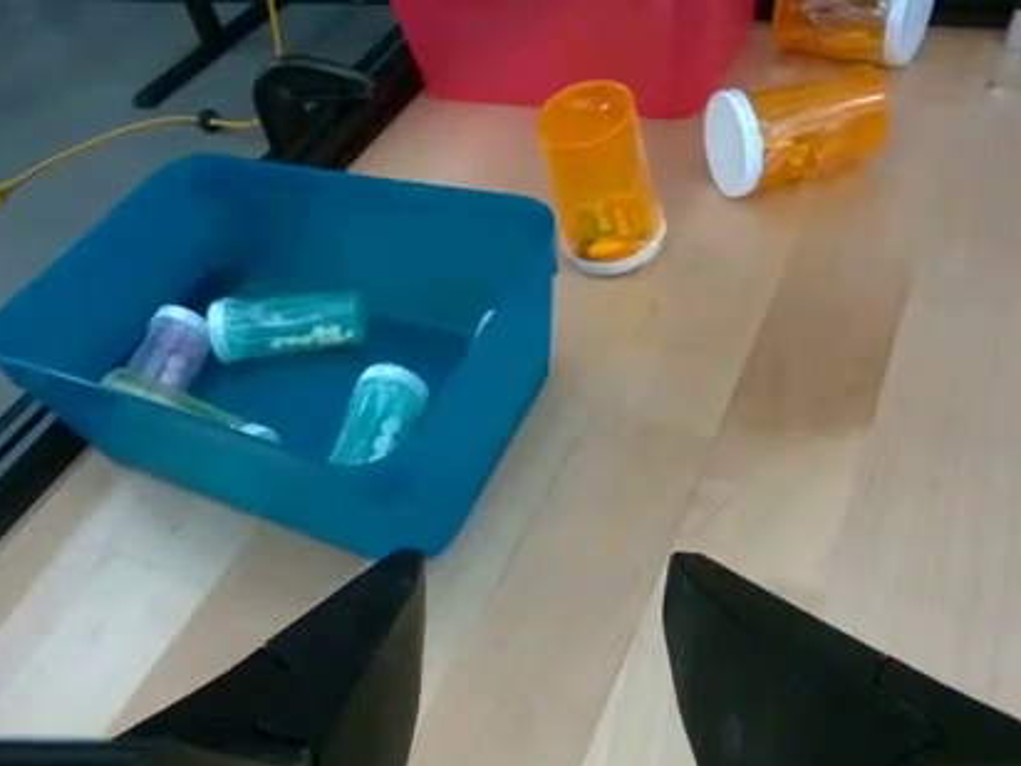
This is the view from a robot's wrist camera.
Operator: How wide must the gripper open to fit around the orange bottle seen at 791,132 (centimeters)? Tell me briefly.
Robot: Width-wise, the orange bottle seen at 791,132 comes in at 4.0cm.
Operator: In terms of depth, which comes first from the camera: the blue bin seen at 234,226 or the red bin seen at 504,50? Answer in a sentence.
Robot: Between the blue bin seen at 234,226 and the red bin seen at 504,50, the one more in the foreground is the blue bin.
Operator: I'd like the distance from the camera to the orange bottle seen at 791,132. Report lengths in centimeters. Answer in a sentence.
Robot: The orange bottle seen at 791,132 appears at a camera distance of 34.4cm.
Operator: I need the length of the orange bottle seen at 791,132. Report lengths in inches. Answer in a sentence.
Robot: The true length of the orange bottle seen at 791,132, not its pixel size, is 3.1in.
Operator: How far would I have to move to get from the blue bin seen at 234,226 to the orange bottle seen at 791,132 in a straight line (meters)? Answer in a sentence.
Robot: A straight line from the blue bin seen at 234,226 to the orange bottle seen at 791,132 would be 0.248m long.
